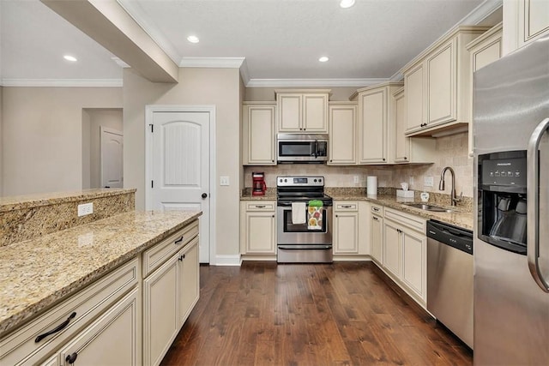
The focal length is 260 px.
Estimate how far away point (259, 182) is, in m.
3.943
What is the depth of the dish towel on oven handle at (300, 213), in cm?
350.2
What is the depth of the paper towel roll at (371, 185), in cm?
400.8
